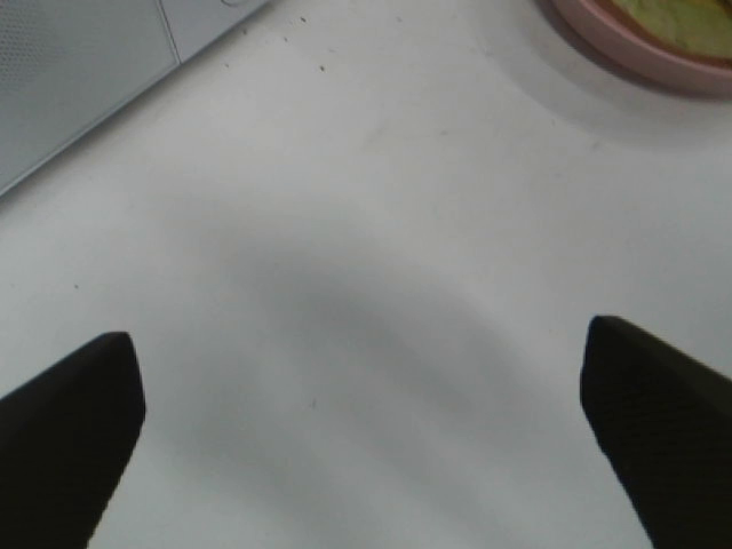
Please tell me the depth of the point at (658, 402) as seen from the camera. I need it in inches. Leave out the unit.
3.8

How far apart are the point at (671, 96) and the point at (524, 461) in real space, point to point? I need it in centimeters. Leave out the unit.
21.5

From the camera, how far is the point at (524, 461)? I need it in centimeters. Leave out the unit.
24.4

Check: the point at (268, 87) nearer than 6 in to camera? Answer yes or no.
no

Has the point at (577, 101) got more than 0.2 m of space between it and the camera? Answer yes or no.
yes

